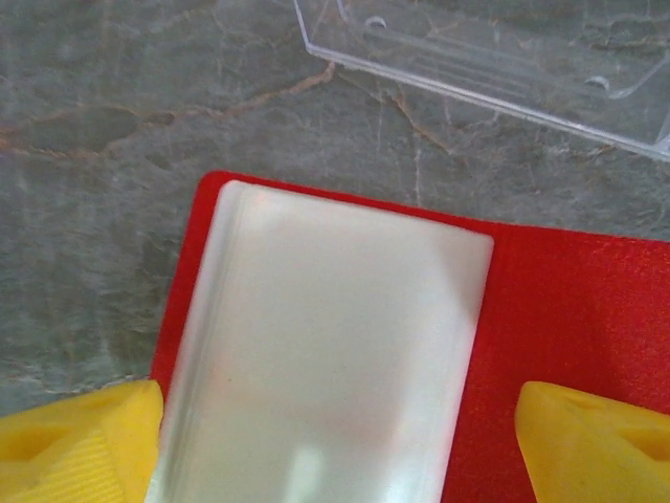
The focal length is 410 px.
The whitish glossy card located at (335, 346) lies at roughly 9.8 cm from the camera.
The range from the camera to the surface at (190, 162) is 12.8 cm.
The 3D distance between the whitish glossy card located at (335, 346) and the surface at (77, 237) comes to 9.5 cm.
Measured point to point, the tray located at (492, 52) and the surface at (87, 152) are 13.1 cm apart.
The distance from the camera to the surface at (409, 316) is 9.7 cm.
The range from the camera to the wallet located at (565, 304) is 9.7 cm.
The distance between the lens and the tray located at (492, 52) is 11.2 cm.
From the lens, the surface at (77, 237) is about 13.3 cm away.
